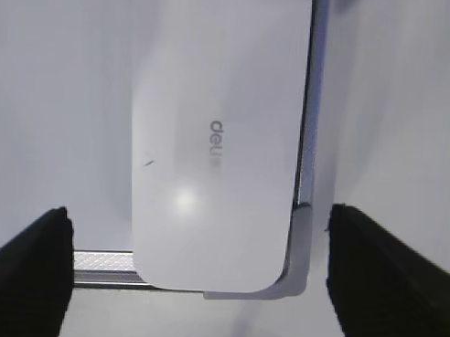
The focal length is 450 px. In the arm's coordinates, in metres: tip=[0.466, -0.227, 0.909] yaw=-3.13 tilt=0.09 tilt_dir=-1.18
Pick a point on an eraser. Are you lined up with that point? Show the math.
Eraser: pixel (219, 121)
Spot straight below the gripper: (200, 169)
Gap right in the picture ~ 0.007 m
Gap up in the picture ~ 0.018 m
Picture right, in the arm's axes = (cos(yaw), sin(yaw)) = (cos(-3.13), sin(-3.13)) = (-1.000, -0.012)
Picture up, in the arm's axes = (-sin(yaw), cos(yaw)) = (0.012, -1.000)
Move = gap right * picture right + gap up * picture up = 0.007 * (-1.000, -0.012) + 0.018 * (0.012, -1.000) = (-0.007, -0.018) m
Goal = tip + move = (0.466, -0.227) + (-0.007, -0.018) = (0.459, -0.245) m
Distance to move = sqrt((-0.007)**2 + (-0.018)**2) = 0.019 m
Lined up (within 0.02 m)? 0.019 < 0.02, so yes
